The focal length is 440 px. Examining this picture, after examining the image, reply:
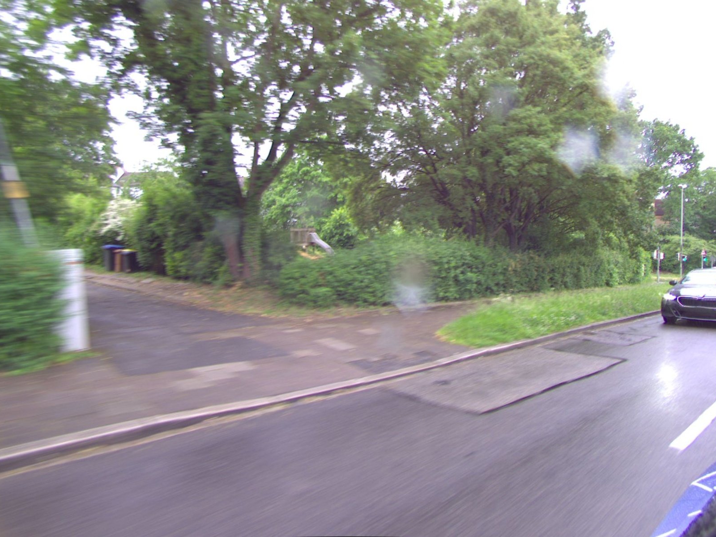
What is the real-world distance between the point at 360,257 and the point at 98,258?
14.1m

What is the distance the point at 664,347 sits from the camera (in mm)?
8160

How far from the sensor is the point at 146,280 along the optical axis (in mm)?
15998

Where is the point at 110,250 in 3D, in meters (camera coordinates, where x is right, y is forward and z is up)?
(-10.29, 18.28, 0.73)

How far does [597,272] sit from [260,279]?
64.2 ft

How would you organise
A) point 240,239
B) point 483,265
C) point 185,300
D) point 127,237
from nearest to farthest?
point 185,300 < point 240,239 < point 483,265 < point 127,237

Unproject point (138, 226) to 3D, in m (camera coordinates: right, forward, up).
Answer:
(-8.50, 16.98, 1.56)

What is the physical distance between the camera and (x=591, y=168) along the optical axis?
16349mm

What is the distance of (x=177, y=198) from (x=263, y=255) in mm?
5486

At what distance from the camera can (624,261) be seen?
28.3 meters

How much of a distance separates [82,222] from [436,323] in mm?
18306

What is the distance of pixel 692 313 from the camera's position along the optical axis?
11532 mm

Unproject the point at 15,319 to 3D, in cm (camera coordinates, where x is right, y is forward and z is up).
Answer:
(-401, 514, -58)

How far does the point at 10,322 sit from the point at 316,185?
4536 centimetres

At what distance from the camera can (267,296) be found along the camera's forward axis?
40.3 feet

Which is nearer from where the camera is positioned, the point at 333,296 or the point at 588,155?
the point at 333,296

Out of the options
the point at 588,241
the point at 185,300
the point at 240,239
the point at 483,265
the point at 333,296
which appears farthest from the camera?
the point at 588,241

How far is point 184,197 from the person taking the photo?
15.3 m

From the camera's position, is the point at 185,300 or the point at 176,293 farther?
the point at 176,293

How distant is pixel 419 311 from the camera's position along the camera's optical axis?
11455 millimetres

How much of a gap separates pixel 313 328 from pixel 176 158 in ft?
22.5

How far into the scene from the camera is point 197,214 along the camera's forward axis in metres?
12.7

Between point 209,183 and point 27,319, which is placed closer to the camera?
point 27,319
